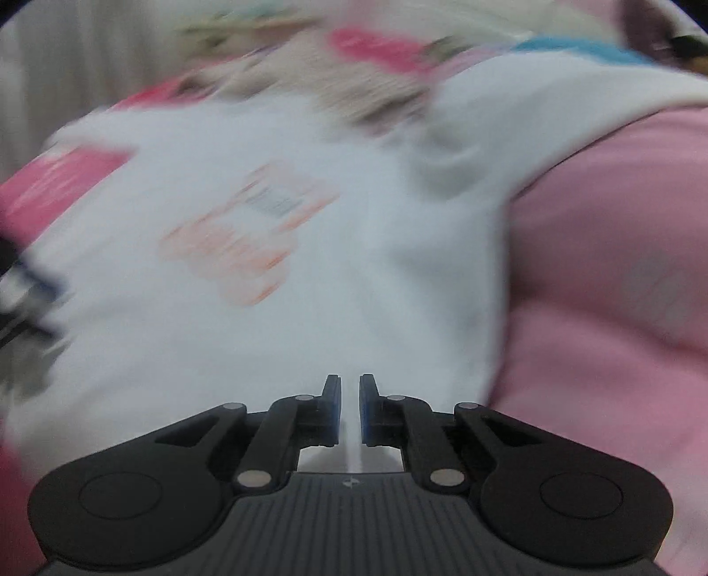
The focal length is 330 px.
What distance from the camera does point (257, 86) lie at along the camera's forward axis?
0.466m

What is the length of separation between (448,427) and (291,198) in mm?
312

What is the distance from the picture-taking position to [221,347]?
235mm

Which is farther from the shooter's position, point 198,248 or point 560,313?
point 198,248

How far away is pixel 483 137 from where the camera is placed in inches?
9.23

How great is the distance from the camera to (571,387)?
0.139 m

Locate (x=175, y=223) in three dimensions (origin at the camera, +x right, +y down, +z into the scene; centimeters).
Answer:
(-18.5, -8.3, 30.4)

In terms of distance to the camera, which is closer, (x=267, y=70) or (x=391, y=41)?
(x=267, y=70)

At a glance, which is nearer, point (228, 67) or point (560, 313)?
point (560, 313)

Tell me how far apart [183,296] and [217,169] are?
0.632 ft

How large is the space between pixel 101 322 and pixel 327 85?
1.578 feet

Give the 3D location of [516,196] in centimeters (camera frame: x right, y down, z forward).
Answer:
(11.1, -7.2, 19.7)

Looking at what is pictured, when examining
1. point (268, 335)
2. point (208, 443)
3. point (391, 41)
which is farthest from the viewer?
point (391, 41)

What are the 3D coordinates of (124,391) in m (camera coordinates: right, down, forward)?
(-0.172, 0.067, 0.199)

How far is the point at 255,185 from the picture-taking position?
0.349 meters

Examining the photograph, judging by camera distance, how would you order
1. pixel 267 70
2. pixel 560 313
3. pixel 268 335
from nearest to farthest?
pixel 560 313
pixel 268 335
pixel 267 70

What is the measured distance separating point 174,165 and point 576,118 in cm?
43.7

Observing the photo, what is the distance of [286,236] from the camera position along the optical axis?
0.308 m

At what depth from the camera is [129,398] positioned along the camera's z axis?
0.647 ft

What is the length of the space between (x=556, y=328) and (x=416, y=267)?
0.137 m

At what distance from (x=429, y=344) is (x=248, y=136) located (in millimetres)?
375

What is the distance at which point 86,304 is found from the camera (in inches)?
9.22

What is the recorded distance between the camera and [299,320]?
25.6 cm
